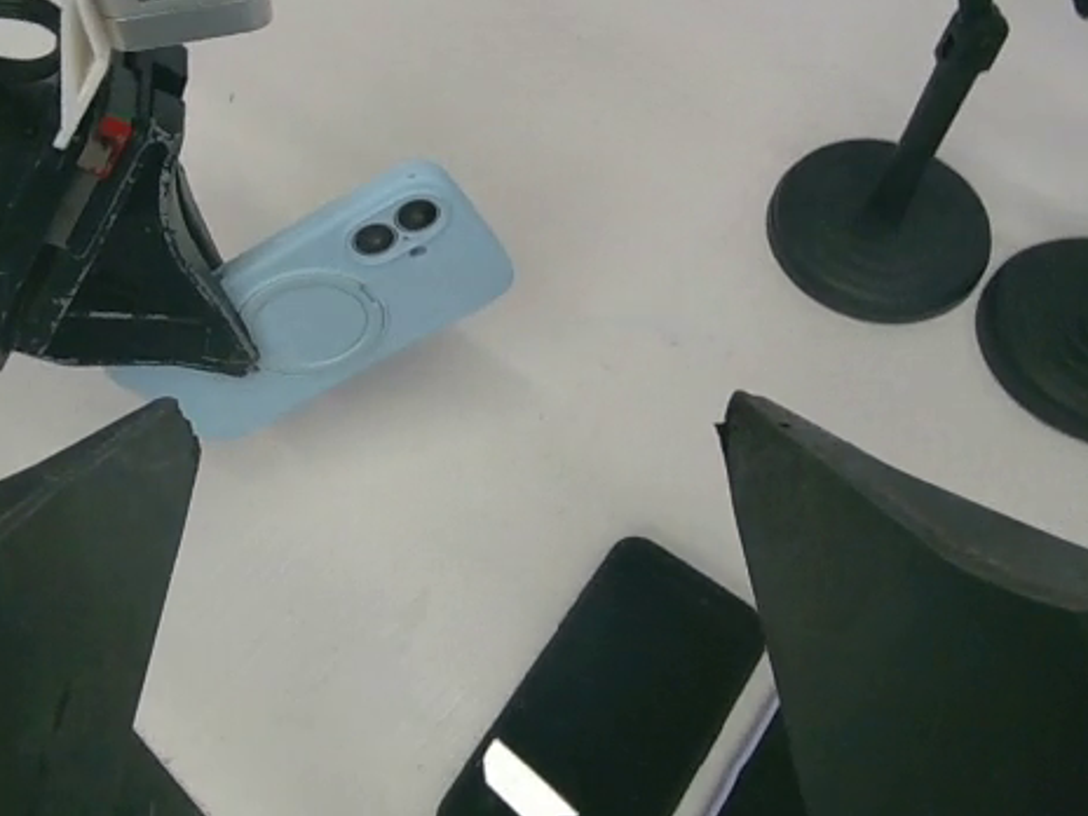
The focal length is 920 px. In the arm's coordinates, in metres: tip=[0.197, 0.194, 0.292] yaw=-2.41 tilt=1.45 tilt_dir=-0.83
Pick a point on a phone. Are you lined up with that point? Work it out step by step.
Phone: at (399, 259)
Spot straight below the gripper: (510, 701)
Gap right in the image ≈ -0.032 m
Gap up in the image ≈ 0.129 m
Image right, in the arm's axes = (cos(yaw), sin(yaw)) = (cos(-2.41), sin(-2.41)) = (-0.744, -0.668)
Image up, in the arm's axes = (-sin(yaw), cos(yaw)) = (0.668, -0.744)
Move = gap right · image right + gap up · image up = -0.032 · (-0.744, -0.668) + 0.129 · (0.668, -0.744) = (0.110, -0.075) m
Goal = tip + move = (0.197, 0.194) + (0.110, -0.075) = (0.307, 0.119) m
Distance to move = √(0.110² + (-0.075)²) = 0.133 m
Lined up (within 0.02 m)? 0.133 ≥ 0.02, so no
